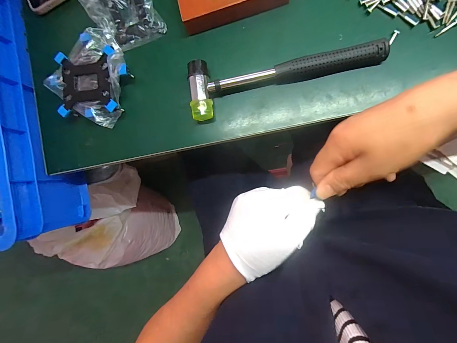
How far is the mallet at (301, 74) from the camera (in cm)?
29.8
